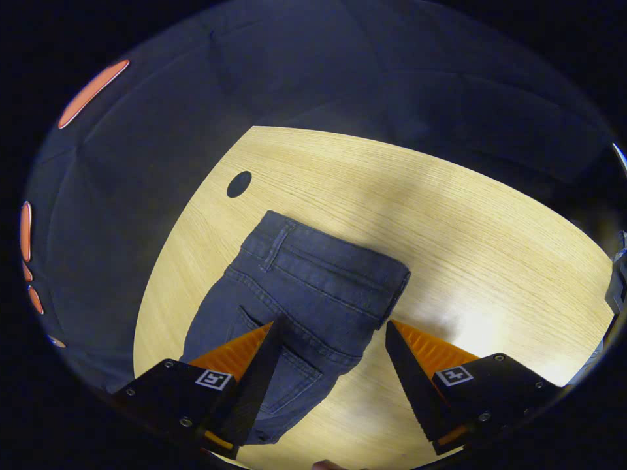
Comparing the surface at (371,85) with the surface at (497,263), the object at greater depth is the surface at (371,85).
Measured from the camera, the wooden table at pixel (463,229) is 154 mm away.
The range from the camera to the surface at (220,250) is 292 mm.
The surface at (280,314) has a depth from the camera of 183 mm.
Between the surface at (438,190) and the surface at (287,168), the greater distance from the camera belongs to the surface at (287,168).
The scene depth at the surface at (233,371) is 78 mm.
Taking depth into account, the wooden table at pixel (463,229) and the surface at (287,168) are 245 mm apart.
